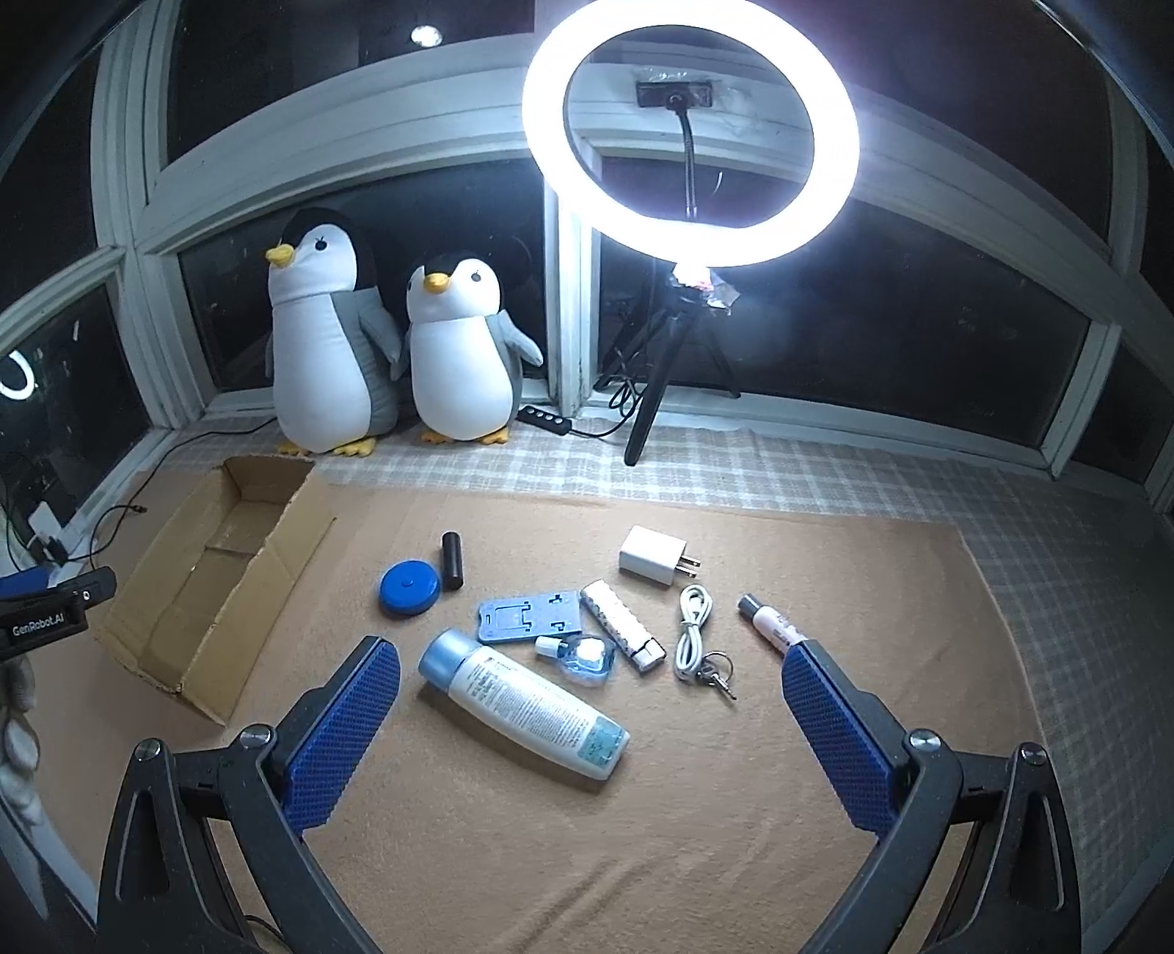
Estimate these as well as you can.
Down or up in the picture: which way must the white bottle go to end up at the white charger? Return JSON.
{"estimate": "up"}
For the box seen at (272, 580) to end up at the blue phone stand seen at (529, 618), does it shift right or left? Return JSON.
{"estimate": "right"}
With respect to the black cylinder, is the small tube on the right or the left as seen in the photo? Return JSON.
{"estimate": "right"}
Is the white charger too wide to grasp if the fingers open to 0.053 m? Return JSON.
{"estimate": false}
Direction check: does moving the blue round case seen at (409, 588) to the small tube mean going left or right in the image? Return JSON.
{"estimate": "right"}
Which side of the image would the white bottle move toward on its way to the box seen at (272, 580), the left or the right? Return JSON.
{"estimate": "left"}
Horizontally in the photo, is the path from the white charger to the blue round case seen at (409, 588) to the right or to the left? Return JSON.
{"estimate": "left"}
